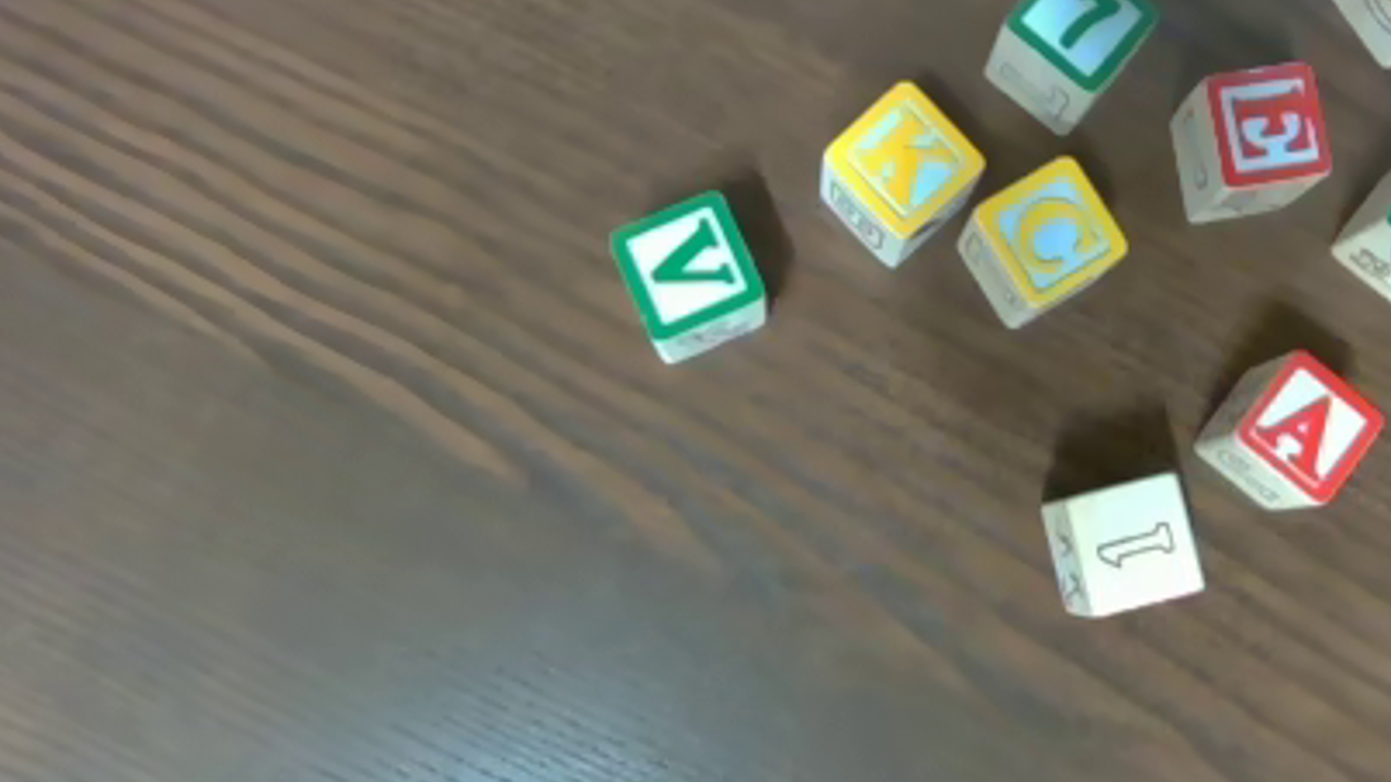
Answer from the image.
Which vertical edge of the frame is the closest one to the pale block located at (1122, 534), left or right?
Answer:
right
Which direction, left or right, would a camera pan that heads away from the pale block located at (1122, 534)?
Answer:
left
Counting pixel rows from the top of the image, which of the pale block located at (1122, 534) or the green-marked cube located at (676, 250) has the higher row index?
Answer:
the pale block
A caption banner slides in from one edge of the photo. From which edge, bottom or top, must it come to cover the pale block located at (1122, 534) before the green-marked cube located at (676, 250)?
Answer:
bottom
